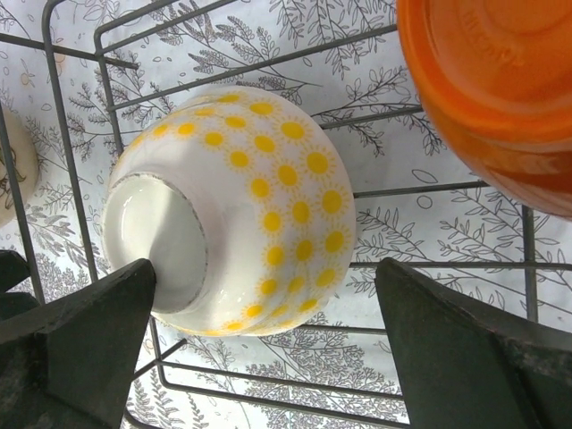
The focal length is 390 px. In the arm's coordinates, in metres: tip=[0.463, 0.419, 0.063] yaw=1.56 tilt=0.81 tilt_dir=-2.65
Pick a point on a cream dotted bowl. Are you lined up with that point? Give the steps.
Cream dotted bowl: pixel (231, 207)
Spot straight below the gripper: (265, 266)
Error right in the picture ≈ -0.002 m
Error up in the picture ≈ 0.026 m
Picture right, in the arm's axes = (cos(yaw), sin(yaw)) = (cos(1.56), sin(1.56)) = (0.011, 1.000)
Picture up, in the arm's axes = (-sin(yaw), cos(yaw)) = (-1.000, 0.011)
Move = error right · picture right + error up · picture up = -0.002 · (0.011, 1.000) + 0.026 · (-1.000, 0.011) = (-0.026, -0.002) m
Goal = tip + move = (0.463, 0.419) + (-0.026, -0.002) = (0.437, 0.417) m
Distance to move = √((-0.026)² + (-0.002)²) = 0.026 m
Lined up (within 0.02 m)? 0.026 ≥ 0.02, so no
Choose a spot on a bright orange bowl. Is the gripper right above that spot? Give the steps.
Bright orange bowl: pixel (525, 66)
Spot straight below the gripper: (265, 266)
Error right in the picture ≈ 0.074 m
Error up in the picture ≈ 0.060 m
Picture right, in the arm's axes = (cos(yaw), sin(yaw)) = (cos(1.56), sin(1.56)) = (0.011, 1.000)
Picture up, in the arm's axes = (-sin(yaw), cos(yaw)) = (-1.000, 0.011)
Move = error right · picture right + error up · picture up = 0.074 · (0.011, 1.000) + 0.060 · (-1.000, 0.011) = (-0.059, 0.075) m
Goal = tip + move = (0.463, 0.419) + (-0.059, 0.075) = (0.404, 0.494) m
Distance to move = √((-0.059)² + 0.075²) = 0.095 m
Lined up (within 0.02 m)? 0.095 ≥ 0.02, so no
